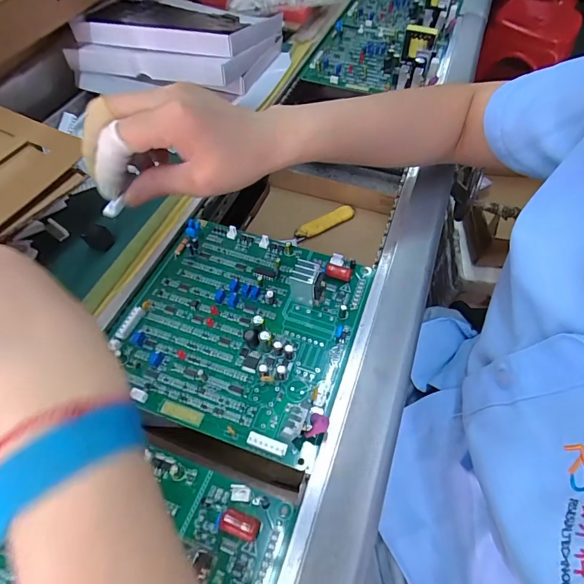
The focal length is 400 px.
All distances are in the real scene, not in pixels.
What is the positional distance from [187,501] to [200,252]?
0.204m

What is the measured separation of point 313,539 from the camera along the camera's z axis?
0.786ft

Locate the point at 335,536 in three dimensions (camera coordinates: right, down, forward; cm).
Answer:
(2.6, 14.0, 23.9)

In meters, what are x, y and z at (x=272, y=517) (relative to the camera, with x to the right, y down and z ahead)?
(-0.011, 0.140, 0.262)

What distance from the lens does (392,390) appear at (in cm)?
28.9

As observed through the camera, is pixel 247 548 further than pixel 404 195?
No

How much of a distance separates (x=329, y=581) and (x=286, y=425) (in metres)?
0.092

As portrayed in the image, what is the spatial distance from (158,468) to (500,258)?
591 millimetres

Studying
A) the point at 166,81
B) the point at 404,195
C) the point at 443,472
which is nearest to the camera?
the point at 443,472

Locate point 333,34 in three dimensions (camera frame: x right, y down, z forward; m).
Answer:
(0.067, -0.418, 0.621)

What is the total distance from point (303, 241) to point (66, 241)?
25.8 cm

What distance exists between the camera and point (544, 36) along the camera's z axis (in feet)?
4.689

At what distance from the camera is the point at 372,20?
0.652 m

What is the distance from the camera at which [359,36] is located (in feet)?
2.053

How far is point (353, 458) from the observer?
26.4cm

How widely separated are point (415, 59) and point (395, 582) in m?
0.594

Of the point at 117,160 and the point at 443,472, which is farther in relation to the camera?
the point at 443,472

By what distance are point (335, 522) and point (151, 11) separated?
60.7 cm

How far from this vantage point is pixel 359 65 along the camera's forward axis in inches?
22.35

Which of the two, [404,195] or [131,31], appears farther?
[131,31]

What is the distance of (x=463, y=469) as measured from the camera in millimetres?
333

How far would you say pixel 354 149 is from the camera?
1.056 feet

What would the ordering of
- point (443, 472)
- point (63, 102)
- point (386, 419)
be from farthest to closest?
point (63, 102) > point (443, 472) > point (386, 419)
